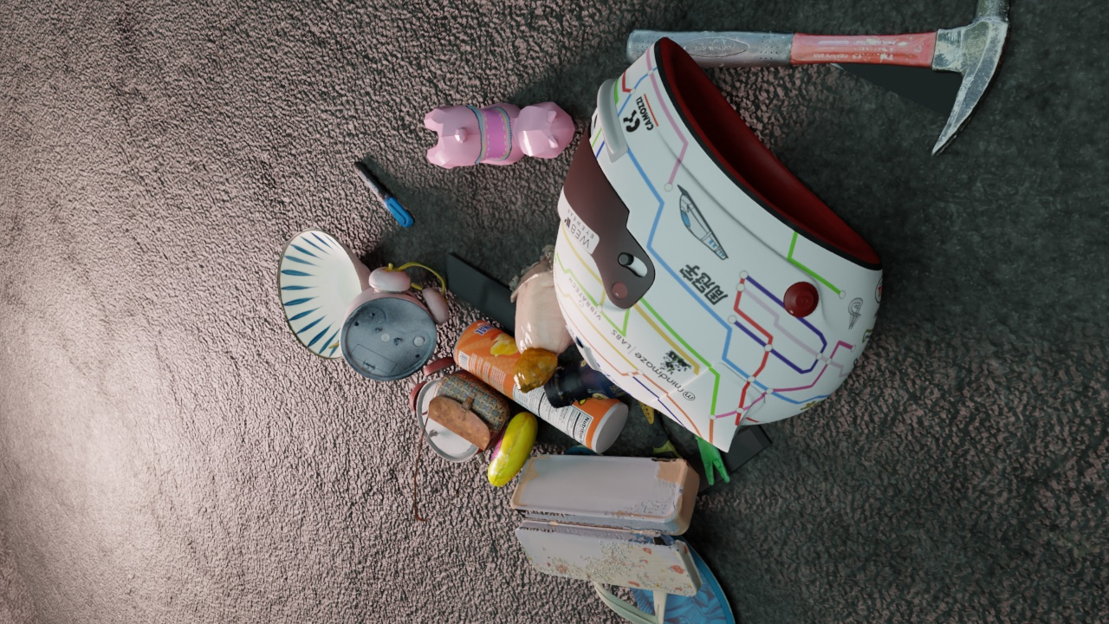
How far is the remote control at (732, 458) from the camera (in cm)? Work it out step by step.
Edges: (695, 471), (770, 438)
True span parallel to the image plane ≈ 8.5 cm
Apparent span = √((770 - 695)² + (471 - 438)²) = 82 px
Focal length ≈ 800 px
Distance = focal length × true span / apparent span = 800 × 8.5 / 82 = 82.9 cm
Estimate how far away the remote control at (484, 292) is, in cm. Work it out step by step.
Edges: (446, 254), (512, 332)
True span parallel to the image plane ≈ 12.3 cm
Apparent span = √((512 - 446)² + (332 - 254)²) = 102 px
Distance = focal length × true span / apparent span = 800 × 12.3 / 102 = 96.5 cm
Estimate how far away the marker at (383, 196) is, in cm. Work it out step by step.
Edges: (356, 161), (410, 226)
True span parallel to the image plane ≈ 11.1 cm
Apparent span = √((410 - 356)² + (226 - 161)²) = 85 px
Distance = focal length × true span / apparent span = 800 × 11.1 / 85 = 104.5 cm
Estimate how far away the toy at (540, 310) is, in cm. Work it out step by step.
Edges: (543, 250), (548, 381)
True span parallel to the image plane ≈ 13.9 cm
Apparent span = √((548 - 543)² + (381 - 250)²) = 131 px
Distance = focal length × true span / apparent span = 800 × 13.9 / 131 = 84.9 cm
